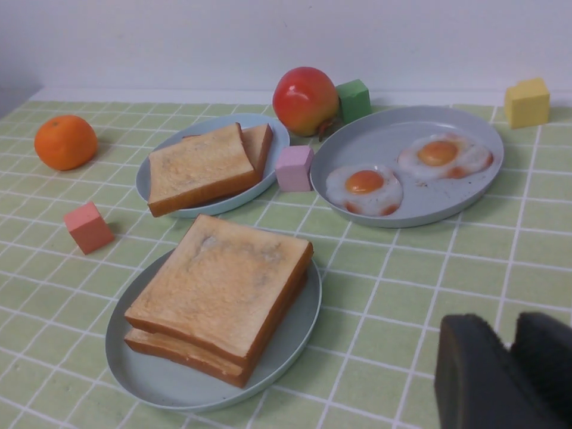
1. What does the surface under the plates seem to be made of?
Light greenish tiles
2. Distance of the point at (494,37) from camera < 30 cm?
No
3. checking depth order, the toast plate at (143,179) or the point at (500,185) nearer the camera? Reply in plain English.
The point at (500,185) sits closer.
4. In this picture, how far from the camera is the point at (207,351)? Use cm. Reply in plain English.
About 41.1 cm.
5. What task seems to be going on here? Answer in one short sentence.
A robot or hand-held gripper seems to be arranging or serving breakfast foods on plates.
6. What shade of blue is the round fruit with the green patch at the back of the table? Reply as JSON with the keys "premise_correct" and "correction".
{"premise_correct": false, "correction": "The round fruit is not blue; it is mostly red with some yellow."}
